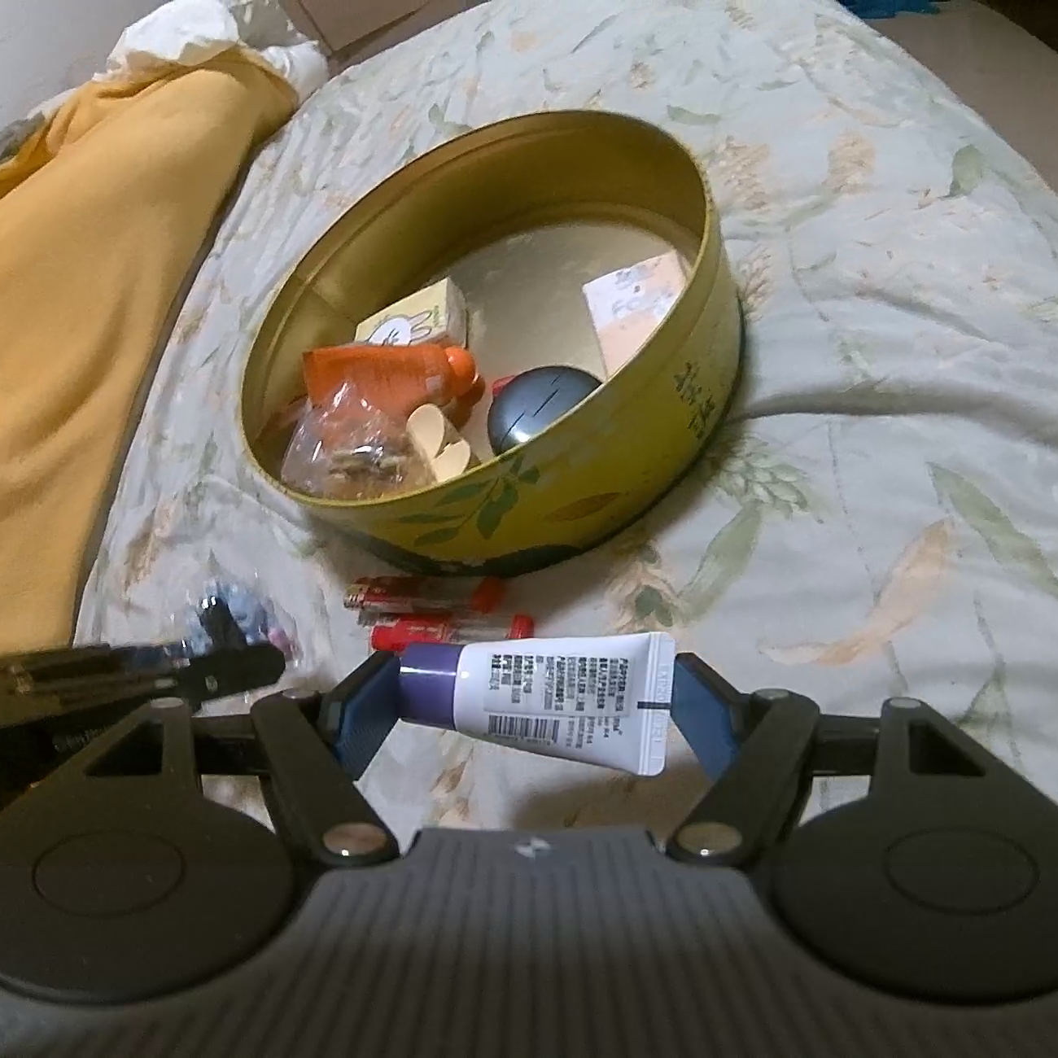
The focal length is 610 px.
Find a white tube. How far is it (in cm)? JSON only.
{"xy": [566, 701], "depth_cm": 12.3}
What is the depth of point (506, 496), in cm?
22.2
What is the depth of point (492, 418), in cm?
27.8
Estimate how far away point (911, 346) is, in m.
0.228
